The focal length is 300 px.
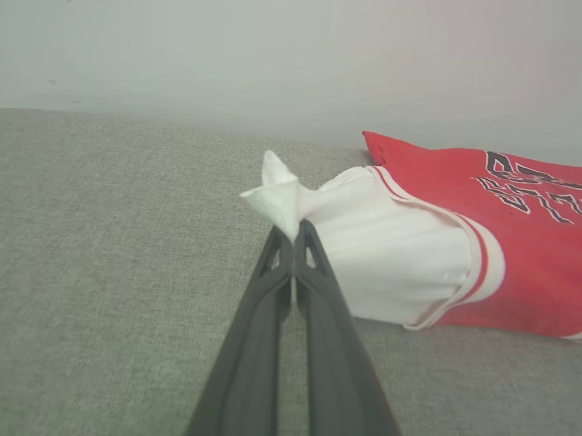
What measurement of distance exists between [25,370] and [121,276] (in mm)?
58

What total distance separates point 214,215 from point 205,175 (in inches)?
1.94

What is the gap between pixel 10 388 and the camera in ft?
0.44

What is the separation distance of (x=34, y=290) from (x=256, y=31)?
34.8 cm

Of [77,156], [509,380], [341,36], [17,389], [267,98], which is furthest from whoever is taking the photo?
[267,98]

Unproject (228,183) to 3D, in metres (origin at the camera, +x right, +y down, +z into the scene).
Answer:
(-0.051, -0.029, 0.246)

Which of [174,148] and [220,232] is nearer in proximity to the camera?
[220,232]

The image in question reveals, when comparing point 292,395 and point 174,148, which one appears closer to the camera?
point 292,395

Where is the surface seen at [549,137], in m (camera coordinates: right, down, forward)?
(0.400, -0.125, 0.422)

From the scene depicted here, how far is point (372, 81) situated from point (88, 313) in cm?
40.4

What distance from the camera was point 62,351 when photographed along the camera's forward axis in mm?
146

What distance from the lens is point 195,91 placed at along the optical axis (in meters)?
0.42

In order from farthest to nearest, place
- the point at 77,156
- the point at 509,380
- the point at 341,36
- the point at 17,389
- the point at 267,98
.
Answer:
1. the point at 267,98
2. the point at 341,36
3. the point at 77,156
4. the point at 509,380
5. the point at 17,389

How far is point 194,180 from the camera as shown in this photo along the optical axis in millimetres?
242

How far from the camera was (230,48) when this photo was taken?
1.239ft

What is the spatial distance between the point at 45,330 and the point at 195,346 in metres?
0.07

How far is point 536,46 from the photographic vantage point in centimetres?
33.9

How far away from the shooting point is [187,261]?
0.19m

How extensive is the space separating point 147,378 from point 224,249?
0.08 m

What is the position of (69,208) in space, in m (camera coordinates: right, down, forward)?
(-0.152, -0.007, 0.207)

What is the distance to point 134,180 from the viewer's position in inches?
9.20

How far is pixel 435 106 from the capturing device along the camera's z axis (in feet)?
1.35
